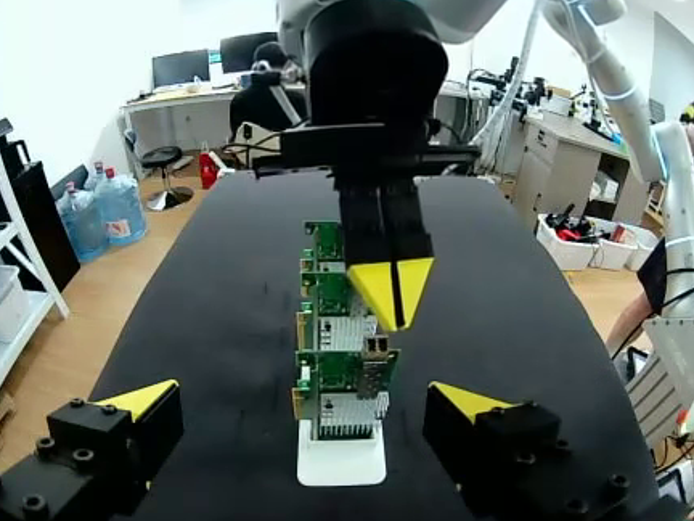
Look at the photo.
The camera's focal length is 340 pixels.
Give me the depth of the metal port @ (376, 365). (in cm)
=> 19.3 cm
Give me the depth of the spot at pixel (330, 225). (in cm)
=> 31.8 cm
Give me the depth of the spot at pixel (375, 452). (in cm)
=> 28.0 cm
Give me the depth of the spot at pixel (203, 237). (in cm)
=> 55.3 cm
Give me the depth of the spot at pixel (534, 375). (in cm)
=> 35.5 cm
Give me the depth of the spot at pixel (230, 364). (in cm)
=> 35.3 cm
